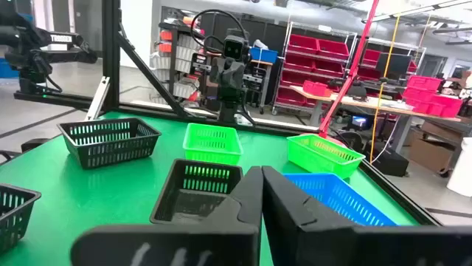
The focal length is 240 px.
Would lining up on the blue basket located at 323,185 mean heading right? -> yes
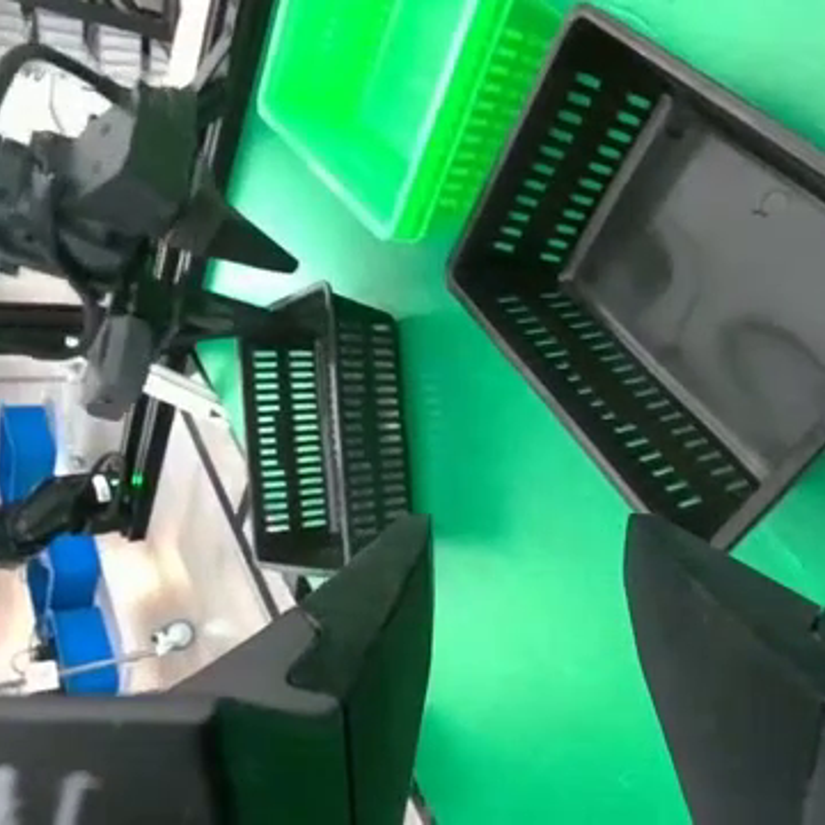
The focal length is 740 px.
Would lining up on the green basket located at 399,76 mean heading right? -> no
